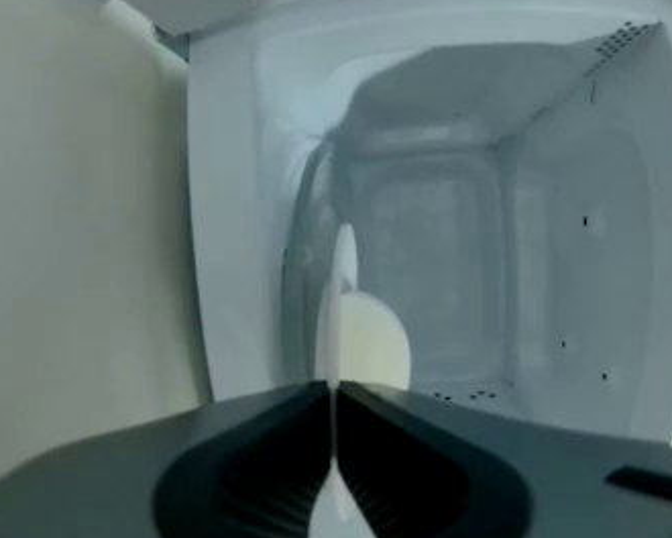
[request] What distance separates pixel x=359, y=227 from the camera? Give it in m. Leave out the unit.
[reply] 0.324
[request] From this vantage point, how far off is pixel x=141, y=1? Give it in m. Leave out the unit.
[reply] 0.075
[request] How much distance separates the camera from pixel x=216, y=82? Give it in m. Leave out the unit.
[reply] 0.109
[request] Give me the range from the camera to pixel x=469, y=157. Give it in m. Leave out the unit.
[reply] 0.301
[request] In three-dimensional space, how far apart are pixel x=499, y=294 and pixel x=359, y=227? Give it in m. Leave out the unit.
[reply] 0.169
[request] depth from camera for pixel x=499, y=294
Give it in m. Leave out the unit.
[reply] 0.310
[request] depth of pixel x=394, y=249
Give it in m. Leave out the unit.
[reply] 0.322
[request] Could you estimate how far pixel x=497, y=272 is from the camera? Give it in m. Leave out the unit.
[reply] 0.309
